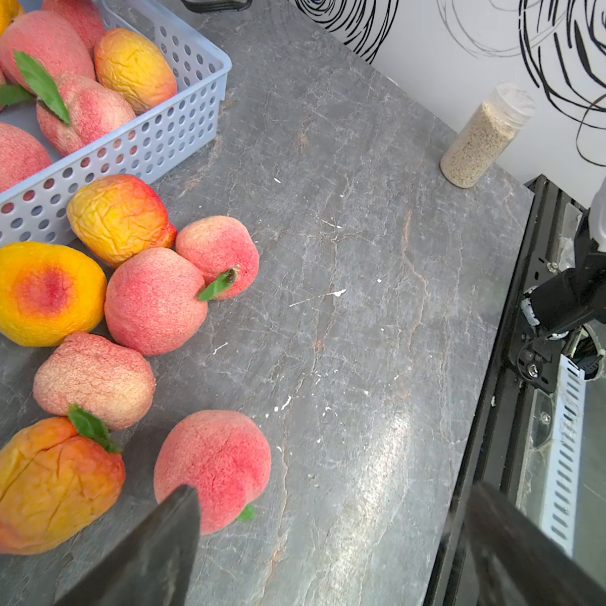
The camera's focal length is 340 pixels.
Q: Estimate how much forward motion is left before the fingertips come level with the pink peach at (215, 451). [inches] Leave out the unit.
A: 3.2
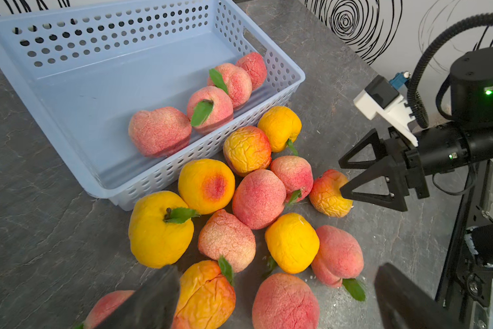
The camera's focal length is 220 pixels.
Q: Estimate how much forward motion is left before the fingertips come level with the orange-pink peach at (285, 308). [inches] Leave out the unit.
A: 2.7
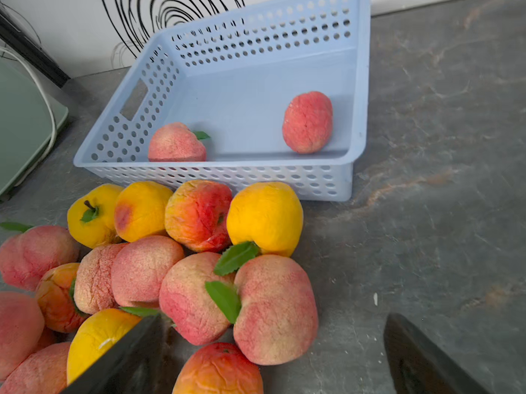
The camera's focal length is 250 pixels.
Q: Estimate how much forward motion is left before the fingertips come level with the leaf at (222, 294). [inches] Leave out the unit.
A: 2.4
